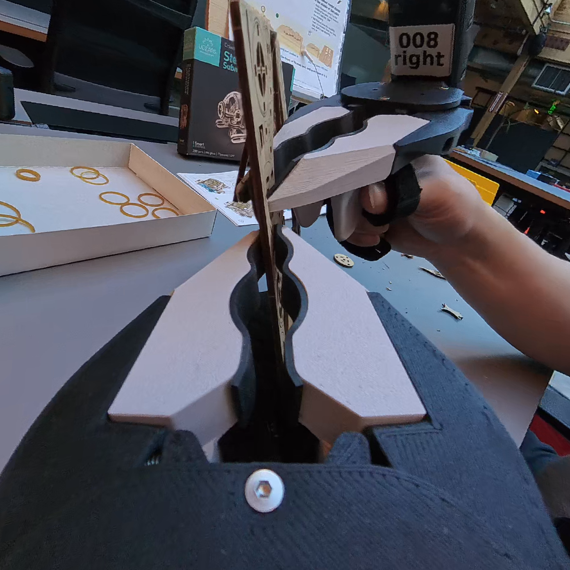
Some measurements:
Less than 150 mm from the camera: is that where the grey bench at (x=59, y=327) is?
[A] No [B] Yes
A
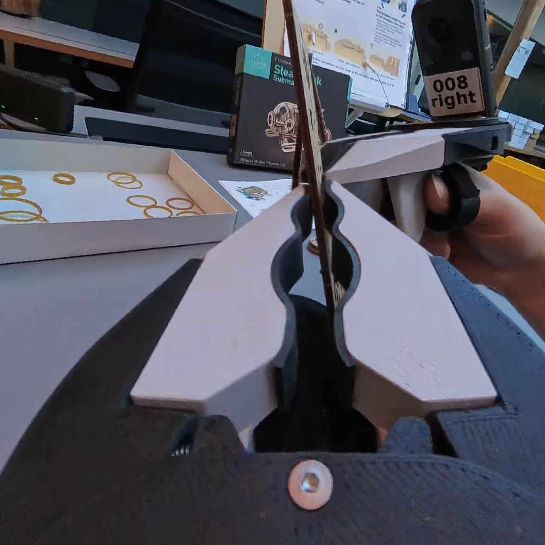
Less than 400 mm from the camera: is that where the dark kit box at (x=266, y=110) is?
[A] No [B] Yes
A
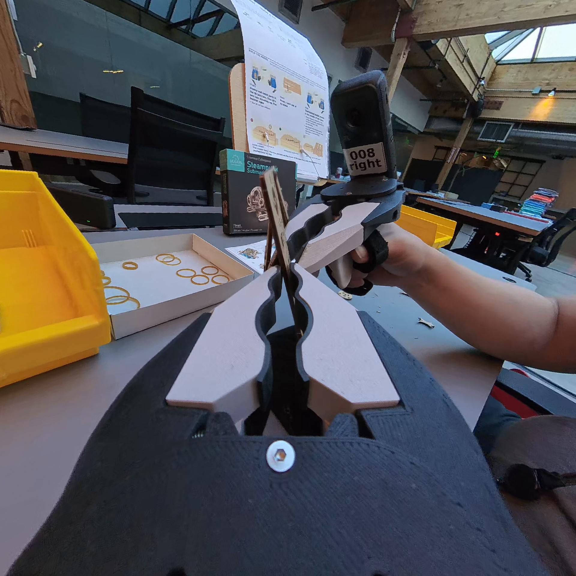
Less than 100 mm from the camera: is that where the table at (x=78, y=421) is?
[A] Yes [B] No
B
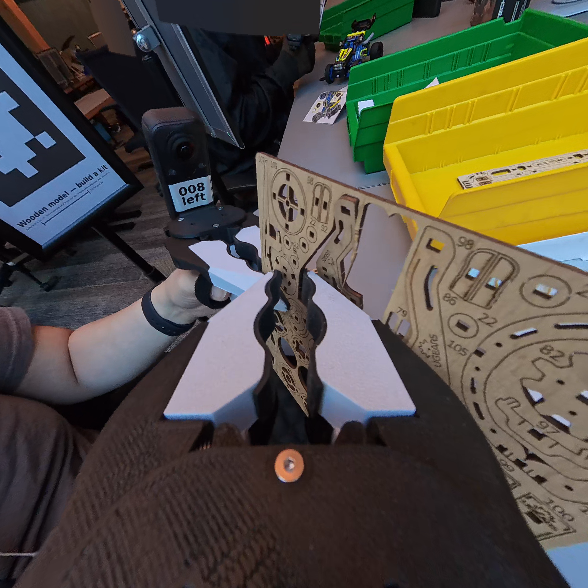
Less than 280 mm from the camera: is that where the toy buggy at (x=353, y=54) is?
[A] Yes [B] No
B
